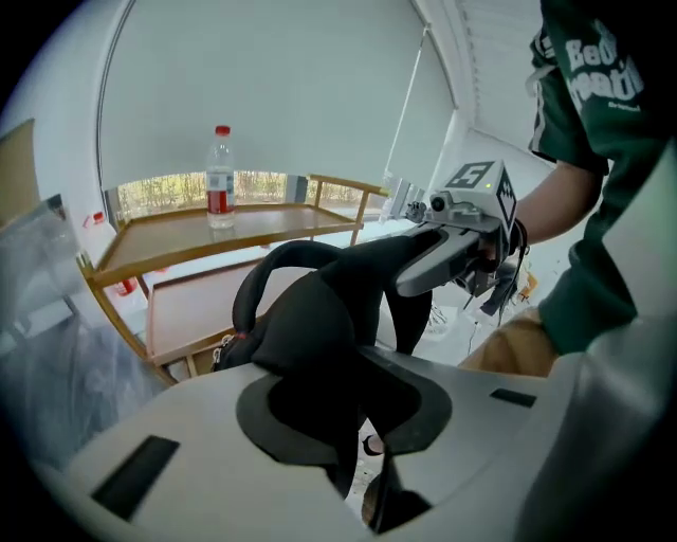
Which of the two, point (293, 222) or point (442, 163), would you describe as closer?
point (293, 222)

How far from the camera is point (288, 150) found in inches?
26.23

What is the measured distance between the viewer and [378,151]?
3.755 feet

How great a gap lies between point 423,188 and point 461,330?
2391mm

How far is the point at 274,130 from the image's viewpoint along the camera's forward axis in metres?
0.560

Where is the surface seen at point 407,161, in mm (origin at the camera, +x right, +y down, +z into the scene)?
(795, -1245, 1586)

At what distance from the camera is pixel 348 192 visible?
147.4 cm

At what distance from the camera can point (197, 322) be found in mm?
340

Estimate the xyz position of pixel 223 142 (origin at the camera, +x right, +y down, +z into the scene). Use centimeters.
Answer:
(-24.4, -26.5, 24.0)

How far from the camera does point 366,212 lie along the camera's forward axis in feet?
6.266

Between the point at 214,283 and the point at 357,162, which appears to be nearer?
the point at 214,283

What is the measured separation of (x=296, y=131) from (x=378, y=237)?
108.0cm

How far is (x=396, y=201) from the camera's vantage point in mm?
2238

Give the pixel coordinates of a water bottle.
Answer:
[220,175]

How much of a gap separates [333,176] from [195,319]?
1.037m

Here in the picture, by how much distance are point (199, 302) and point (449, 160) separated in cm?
376.3

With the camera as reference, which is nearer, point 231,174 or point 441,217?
point 441,217

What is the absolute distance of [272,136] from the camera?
569 millimetres

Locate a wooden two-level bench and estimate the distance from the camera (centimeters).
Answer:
(263,220), 39.9 centimeters
